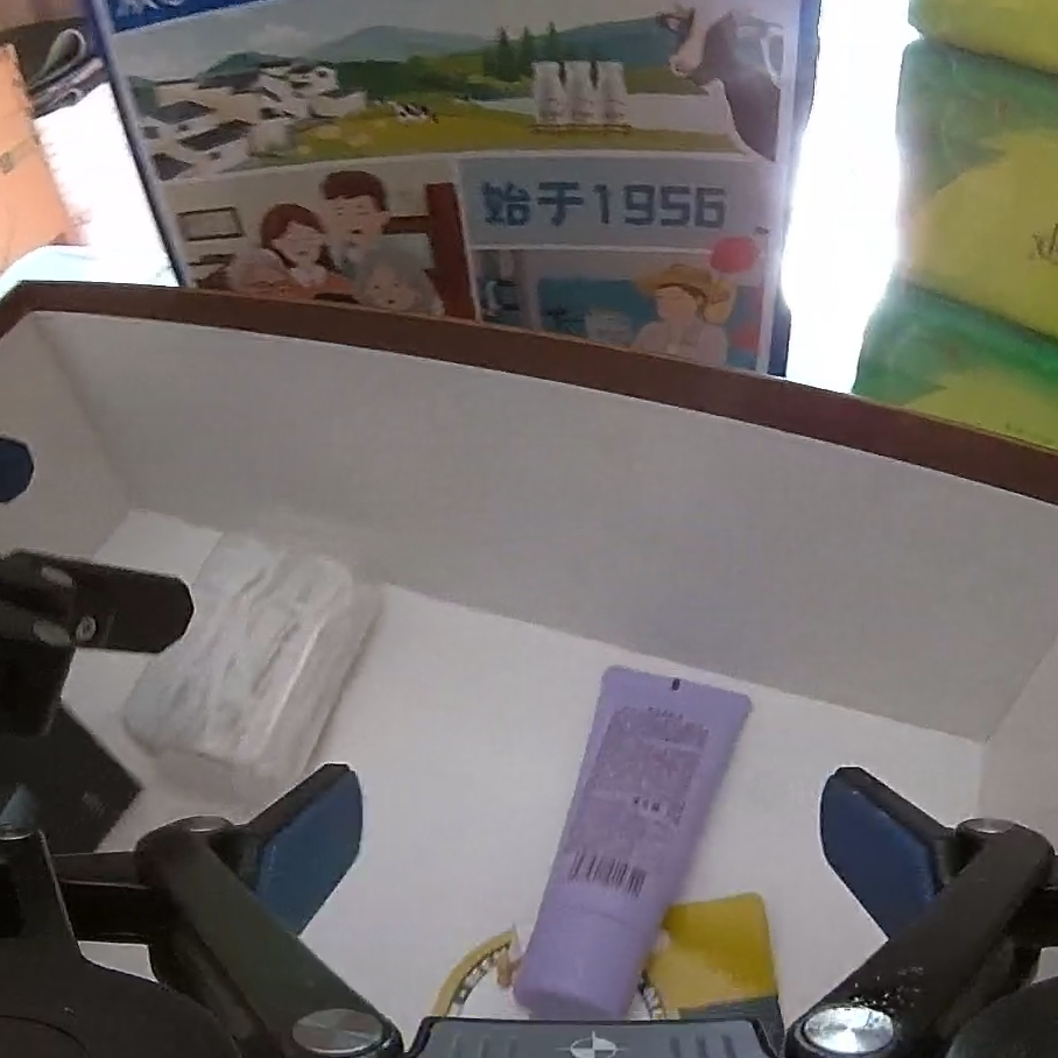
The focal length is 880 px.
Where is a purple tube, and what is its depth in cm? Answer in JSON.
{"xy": [635, 832], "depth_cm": 21.7}
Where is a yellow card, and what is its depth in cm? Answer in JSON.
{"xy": [719, 943], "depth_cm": 21.1}
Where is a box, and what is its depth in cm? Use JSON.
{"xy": [595, 485], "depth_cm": 22.2}
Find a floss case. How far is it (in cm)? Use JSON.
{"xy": [258, 657], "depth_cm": 25.4}
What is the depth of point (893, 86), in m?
0.217
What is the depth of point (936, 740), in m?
0.248
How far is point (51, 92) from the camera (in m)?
0.956
